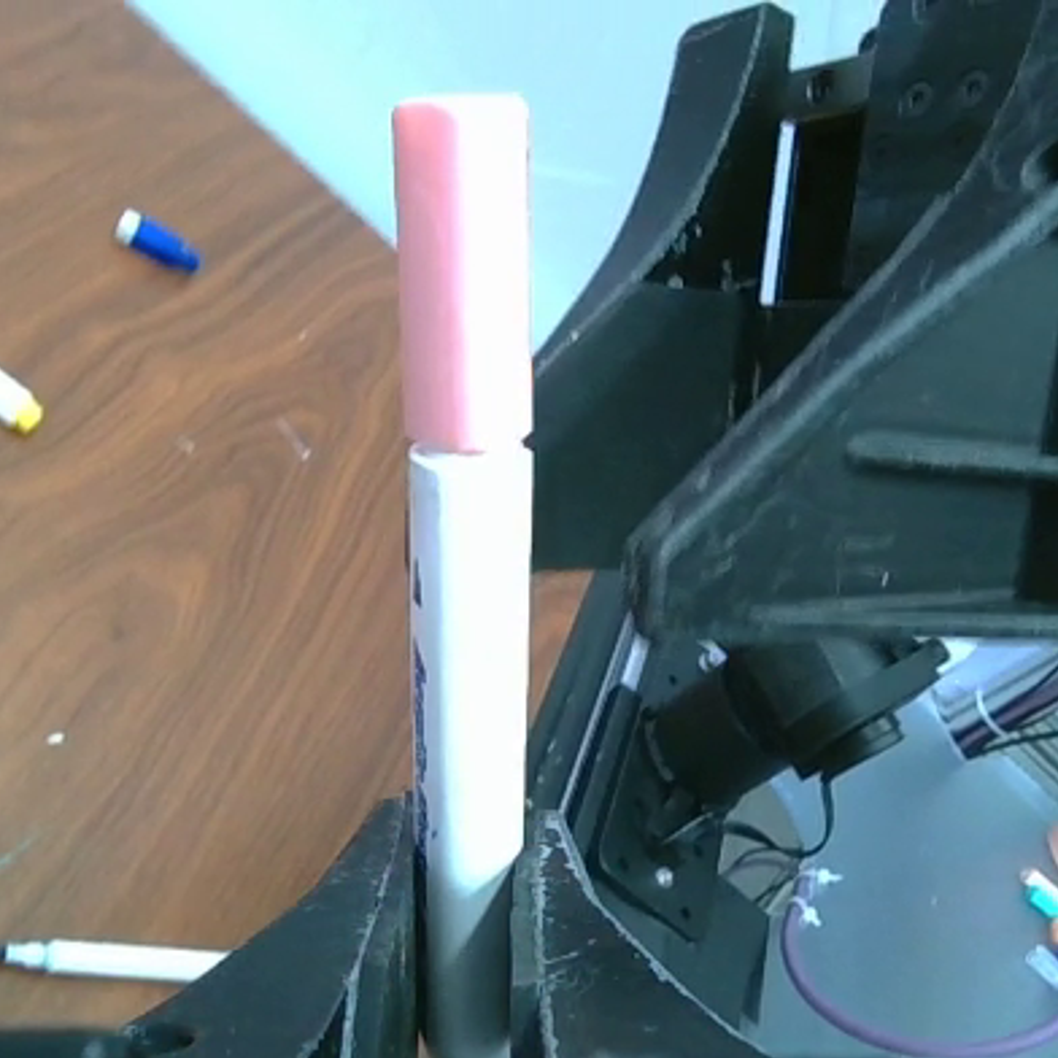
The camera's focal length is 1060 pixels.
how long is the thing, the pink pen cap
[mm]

Roughly 29 mm

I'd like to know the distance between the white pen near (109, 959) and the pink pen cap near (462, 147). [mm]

Roughly 298 mm

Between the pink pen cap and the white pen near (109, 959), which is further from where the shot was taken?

The white pen

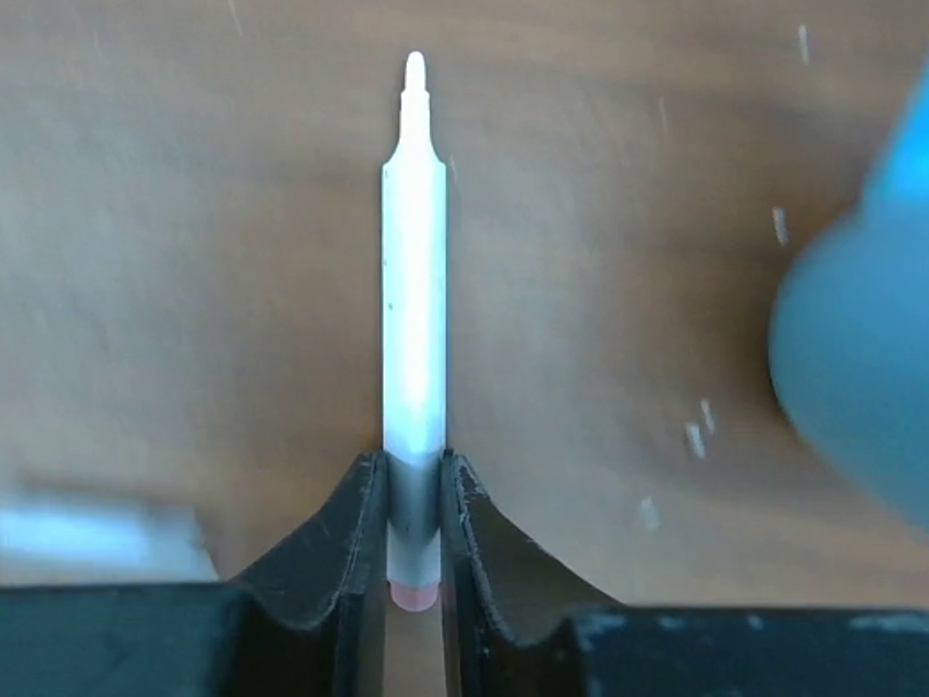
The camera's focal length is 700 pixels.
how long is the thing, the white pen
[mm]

Roughly 114 mm

